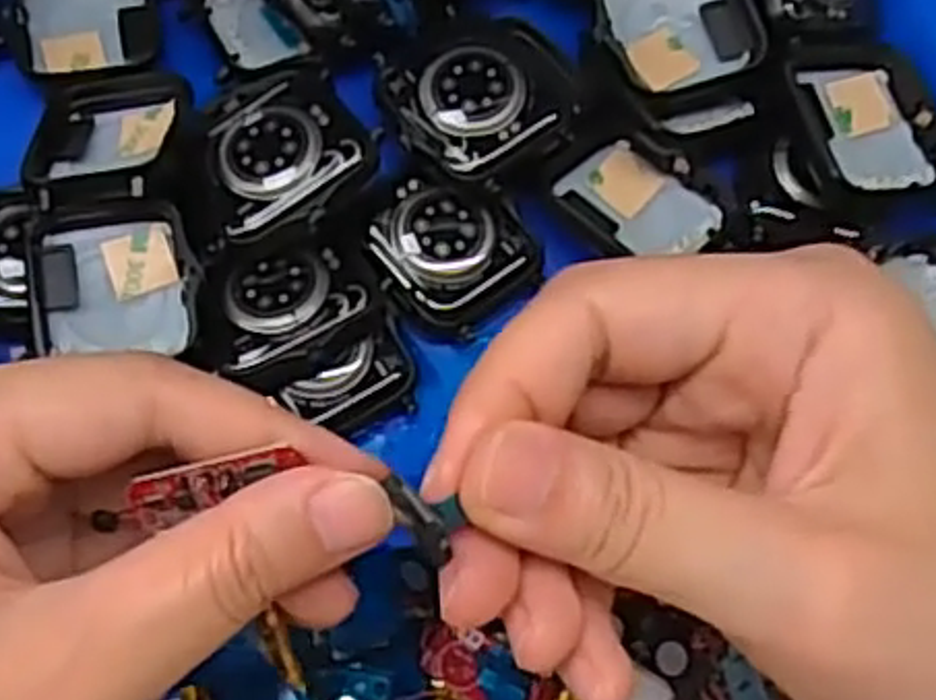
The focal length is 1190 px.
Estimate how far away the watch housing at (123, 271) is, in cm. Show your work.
Opposite edges: (30, 281), (196, 281)
Physical span ≈ 3.7 cm
Span in the image = 196 - 30 = 166 px
Depth = focal length · physical span / span in the image = 1190 · 3.7 / 166 = 26.5 cm
